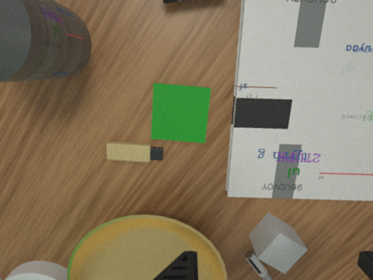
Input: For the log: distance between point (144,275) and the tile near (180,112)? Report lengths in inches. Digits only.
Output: 7.4
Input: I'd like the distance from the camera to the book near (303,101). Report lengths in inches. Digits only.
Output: 8.1
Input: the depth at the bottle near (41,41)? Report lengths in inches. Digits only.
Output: 5.4
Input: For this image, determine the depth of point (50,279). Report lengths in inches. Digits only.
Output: 10.0
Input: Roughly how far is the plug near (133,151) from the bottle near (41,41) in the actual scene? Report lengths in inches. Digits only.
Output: 4.5
